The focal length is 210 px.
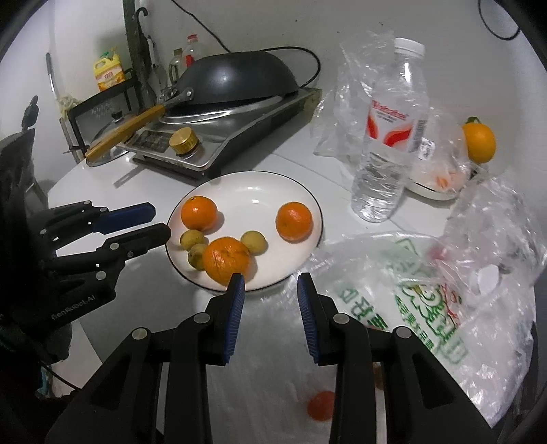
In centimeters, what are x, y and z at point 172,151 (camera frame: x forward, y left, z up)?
(27.9, 14.7, 10.7)

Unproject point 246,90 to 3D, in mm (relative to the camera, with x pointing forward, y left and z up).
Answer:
(343, 47, 252)

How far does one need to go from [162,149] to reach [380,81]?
0.314m

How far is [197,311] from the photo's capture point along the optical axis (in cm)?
18.8

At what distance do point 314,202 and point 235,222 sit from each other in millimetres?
98

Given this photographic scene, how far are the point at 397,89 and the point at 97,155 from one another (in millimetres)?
446

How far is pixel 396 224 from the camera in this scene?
0.253 m

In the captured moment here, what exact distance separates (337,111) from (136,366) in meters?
0.347

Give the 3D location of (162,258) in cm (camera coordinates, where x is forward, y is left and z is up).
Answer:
(23.2, 13.3, -4.4)

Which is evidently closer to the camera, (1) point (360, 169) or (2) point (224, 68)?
(1) point (360, 169)

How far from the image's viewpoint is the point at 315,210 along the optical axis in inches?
9.13

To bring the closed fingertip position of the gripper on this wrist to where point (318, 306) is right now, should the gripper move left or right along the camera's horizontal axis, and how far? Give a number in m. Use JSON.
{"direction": "right", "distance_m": 0.020}

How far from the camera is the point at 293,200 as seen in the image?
26.1 cm

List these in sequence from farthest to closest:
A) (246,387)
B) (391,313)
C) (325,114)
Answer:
(325,114)
(391,313)
(246,387)

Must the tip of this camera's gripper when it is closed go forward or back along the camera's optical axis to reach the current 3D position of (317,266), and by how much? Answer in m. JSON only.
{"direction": "forward", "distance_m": 0.028}

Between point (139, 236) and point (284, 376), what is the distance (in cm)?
16.0

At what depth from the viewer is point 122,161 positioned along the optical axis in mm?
436

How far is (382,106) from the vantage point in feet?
0.528

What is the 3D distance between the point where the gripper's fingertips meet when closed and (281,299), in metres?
0.071

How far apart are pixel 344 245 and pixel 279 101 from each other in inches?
12.77

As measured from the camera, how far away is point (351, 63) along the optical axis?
0.215 metres

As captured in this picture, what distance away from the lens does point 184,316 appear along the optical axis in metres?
0.184

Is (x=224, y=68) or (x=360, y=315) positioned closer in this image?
(x=360, y=315)

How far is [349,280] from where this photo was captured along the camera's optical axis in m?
0.196

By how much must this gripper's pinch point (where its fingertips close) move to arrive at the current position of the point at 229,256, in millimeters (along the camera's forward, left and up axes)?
(50, 37, 8)

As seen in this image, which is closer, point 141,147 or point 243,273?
point 243,273

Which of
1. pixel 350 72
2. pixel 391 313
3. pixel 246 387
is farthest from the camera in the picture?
pixel 350 72
